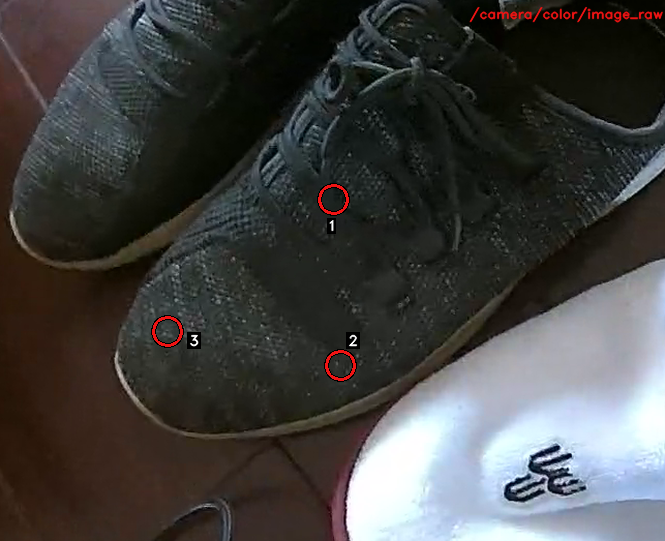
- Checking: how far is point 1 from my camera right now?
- 258 mm
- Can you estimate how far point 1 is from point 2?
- 61 mm
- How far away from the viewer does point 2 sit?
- 277 mm
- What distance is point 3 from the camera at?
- 286 mm
